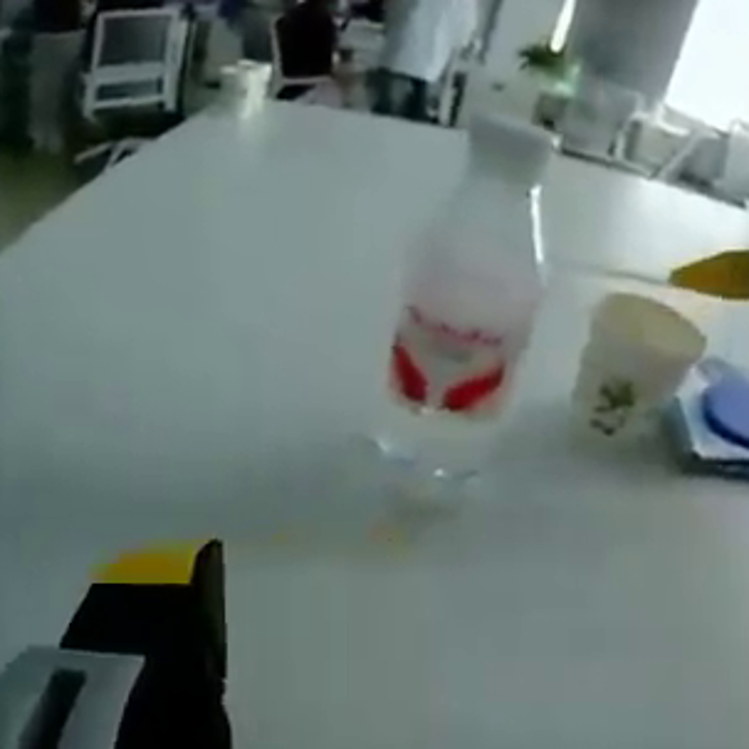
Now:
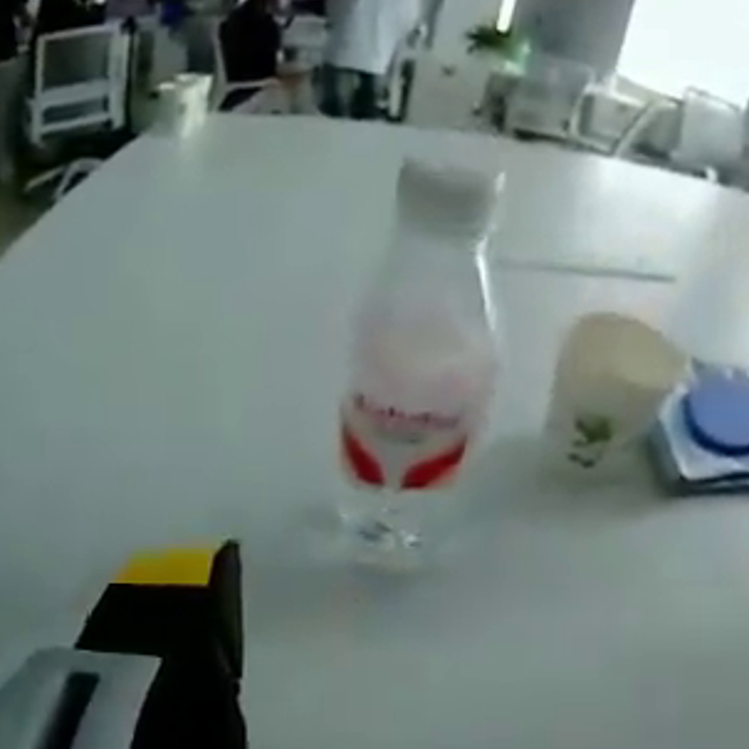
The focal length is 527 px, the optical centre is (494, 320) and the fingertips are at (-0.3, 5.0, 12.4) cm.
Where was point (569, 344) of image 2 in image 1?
[599, 319]
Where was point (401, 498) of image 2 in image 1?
[436, 434]
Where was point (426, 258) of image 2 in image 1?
[486, 199]
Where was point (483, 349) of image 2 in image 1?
[531, 280]
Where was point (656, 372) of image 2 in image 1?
[677, 343]
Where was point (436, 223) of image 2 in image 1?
[497, 169]
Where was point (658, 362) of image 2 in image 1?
[679, 335]
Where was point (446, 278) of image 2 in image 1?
[503, 218]
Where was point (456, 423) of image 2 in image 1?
[499, 344]
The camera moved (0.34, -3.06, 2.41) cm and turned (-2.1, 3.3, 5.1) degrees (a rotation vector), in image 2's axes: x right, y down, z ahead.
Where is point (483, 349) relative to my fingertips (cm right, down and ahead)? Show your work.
Match in image 1: (531, 280)
Lens distortion: small
With the camera's turn undone = (531, 280) rotated by (2.1, -3.3, -5.1) degrees = (496, 259)
Shift in y = 259 - 349 = -90 px
Pixels from centre = 259 - 320 = -61 px
Depth = (focal length * move down - pixels from centre * move ahead) / shift = (527 * (-3.06) - (-61) * 2.41) / (-90) = (-1612.62 - (-147.01)) / (-90) = -1465.61 / (-90) = 16.3 cm
Right of the camera = (x - centre x) * depth / focal length = (483 - 494) * 16.3 / 527 = -0.3 cm
Down from the camera = (y - centre y) * depth / focal length = (349 - 320) * 16.3 / 527 = 0.9 cm
From the fingertips = (right, down, depth) - fingertips = (-0.3, 0.9, 16.3) - (-0.3, 5.0, 12.4) = (0.0, -4.1, 3.9) cm
Between the fingers? no
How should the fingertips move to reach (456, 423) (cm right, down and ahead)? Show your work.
Match in image 1: (499, 344)
Lens distortion: small
With the camera's turn undone = (499, 344) rotated by (2.1, -3.3, -5.1) degrees = (470, 326)
Shift in y = 326 - 423 = -97 px
Pixels from centre = 326 - 320 = 6 px
Depth = (focal length * move down - pixels from centre * move ahead) / shift = (527 * (-3.06) - 6 * 2.41) / (-97) = (-1612.62 - 14.46) / (-97) = -1627.08 / (-97) = 16.8 cm
Right of the camera = (x - centre x) * depth / focal length = (456 - 494) * 16.8 / 527 = -1.2 cm
Down from the camera = (y - centre y) * depth / focal length = (423 - 320) * 16.8 / 527 = 3.3 cm
From the fingertips = (right, down, depth) - fingertips = (-1.2, 3.3, 16.8) - (-0.3, 5.0, 12.4) = (-0.9, -1.7, 4.4) cm
Between the fingers? no
